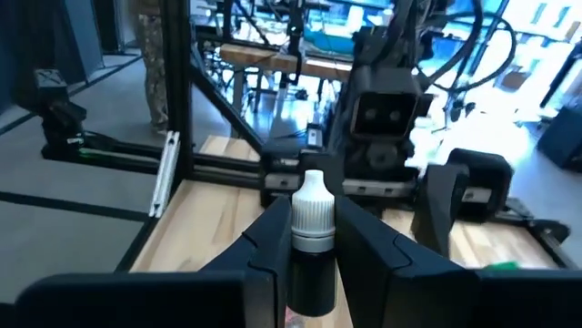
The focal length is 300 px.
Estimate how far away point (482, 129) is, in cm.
328.7
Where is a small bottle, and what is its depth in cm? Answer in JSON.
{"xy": [312, 274], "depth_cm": 9.3}
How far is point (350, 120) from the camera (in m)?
0.223
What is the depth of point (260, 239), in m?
0.073
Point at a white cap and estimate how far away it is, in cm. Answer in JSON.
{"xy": [312, 199], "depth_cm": 9.4}
